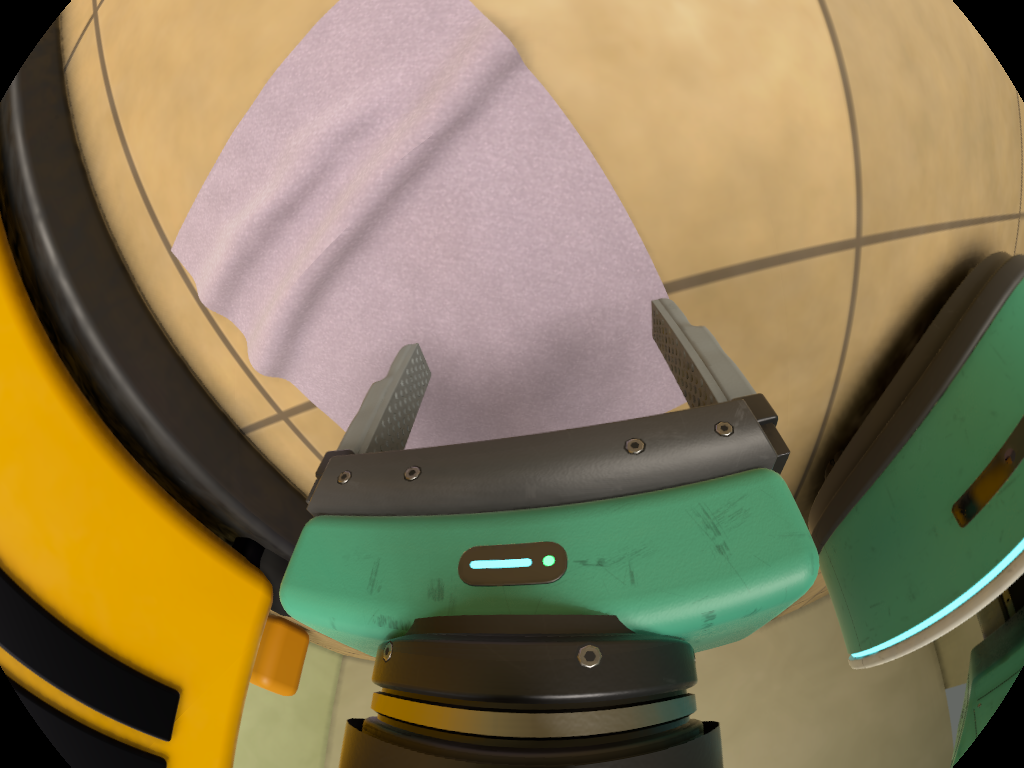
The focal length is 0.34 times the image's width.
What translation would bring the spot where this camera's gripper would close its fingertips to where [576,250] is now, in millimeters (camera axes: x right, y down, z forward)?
(27, -56, 30)

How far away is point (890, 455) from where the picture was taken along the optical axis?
7.23 inches

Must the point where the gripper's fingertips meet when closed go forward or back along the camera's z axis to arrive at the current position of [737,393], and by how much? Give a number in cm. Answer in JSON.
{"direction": "back", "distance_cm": 7.4}

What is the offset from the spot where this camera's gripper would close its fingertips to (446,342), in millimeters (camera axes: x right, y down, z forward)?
(-55, -6, 71)

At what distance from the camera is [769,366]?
0.780 ft

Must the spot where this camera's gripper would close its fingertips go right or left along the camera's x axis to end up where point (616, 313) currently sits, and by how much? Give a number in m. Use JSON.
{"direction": "right", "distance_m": 0.056}

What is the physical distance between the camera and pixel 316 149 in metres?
0.15

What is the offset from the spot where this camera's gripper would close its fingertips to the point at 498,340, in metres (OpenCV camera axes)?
(-0.020, -0.007, 0.068)

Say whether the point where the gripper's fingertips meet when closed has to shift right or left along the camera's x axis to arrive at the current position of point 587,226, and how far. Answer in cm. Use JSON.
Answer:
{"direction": "right", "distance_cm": 3.2}

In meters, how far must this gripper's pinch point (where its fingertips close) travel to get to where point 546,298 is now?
0.06

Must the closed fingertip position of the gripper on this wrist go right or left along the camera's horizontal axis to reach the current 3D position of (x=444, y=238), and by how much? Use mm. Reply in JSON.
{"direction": "left", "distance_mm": 50}

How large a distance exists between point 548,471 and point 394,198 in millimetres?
172

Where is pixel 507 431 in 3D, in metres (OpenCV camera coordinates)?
(-0.004, 0.038, 0.283)

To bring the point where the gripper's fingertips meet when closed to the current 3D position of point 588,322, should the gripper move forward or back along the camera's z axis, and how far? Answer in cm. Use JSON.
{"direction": "forward", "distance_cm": 5.9}

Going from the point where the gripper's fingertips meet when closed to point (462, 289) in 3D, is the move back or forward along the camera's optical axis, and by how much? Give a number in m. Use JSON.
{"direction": "forward", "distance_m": 0.047}

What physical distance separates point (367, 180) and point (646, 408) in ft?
0.82

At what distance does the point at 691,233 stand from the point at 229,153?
0.995 feet

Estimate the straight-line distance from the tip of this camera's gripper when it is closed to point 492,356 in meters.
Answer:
0.08

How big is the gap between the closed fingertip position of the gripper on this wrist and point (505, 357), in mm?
78

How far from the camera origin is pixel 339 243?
0.577 ft
